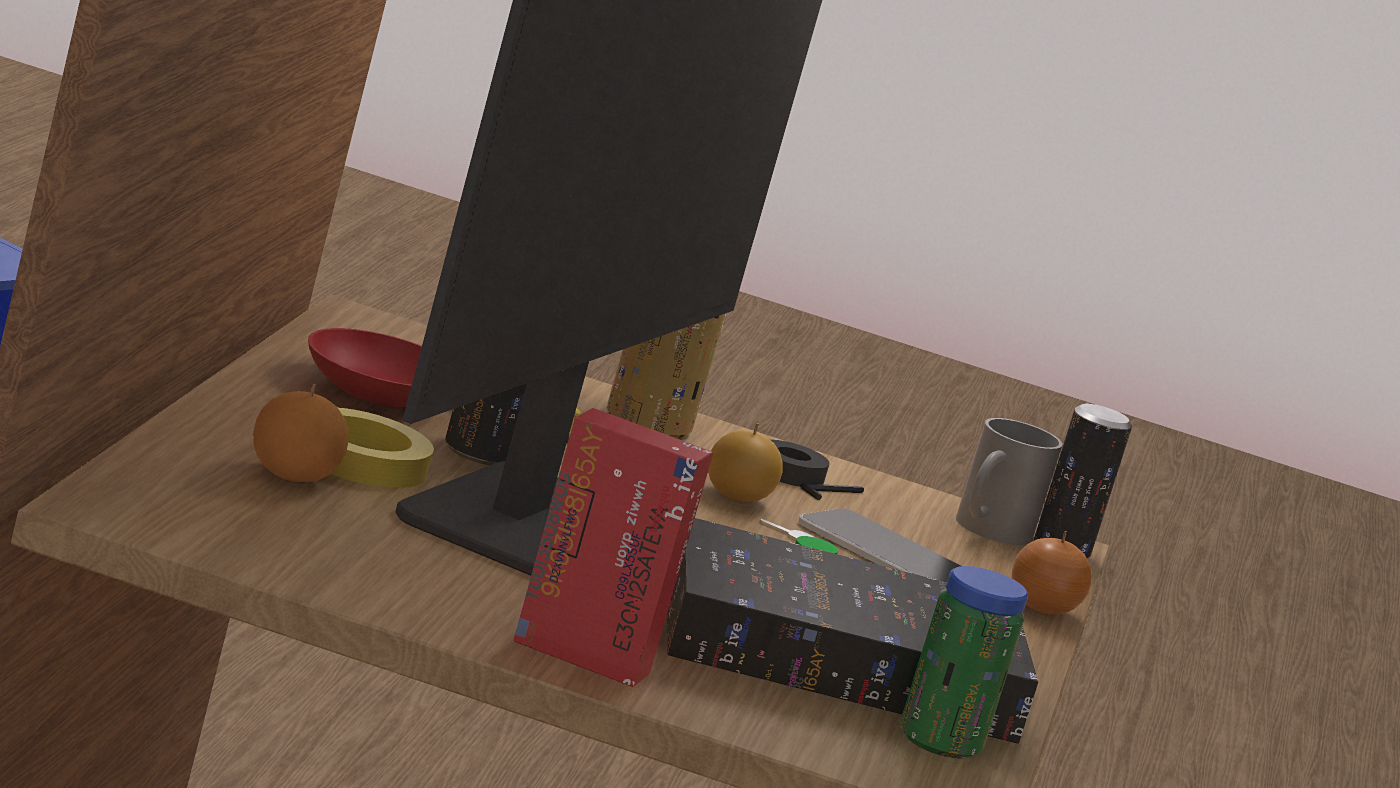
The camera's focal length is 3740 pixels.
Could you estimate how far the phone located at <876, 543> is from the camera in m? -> approximately 3.20 metres
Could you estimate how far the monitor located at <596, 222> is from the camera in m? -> approximately 2.89 metres
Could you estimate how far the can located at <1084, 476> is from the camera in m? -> approximately 3.30 metres
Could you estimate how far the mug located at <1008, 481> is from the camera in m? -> approximately 3.31 metres
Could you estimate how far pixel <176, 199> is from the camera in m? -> approximately 2.96 metres
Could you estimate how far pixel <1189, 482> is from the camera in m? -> approximately 7.29 metres
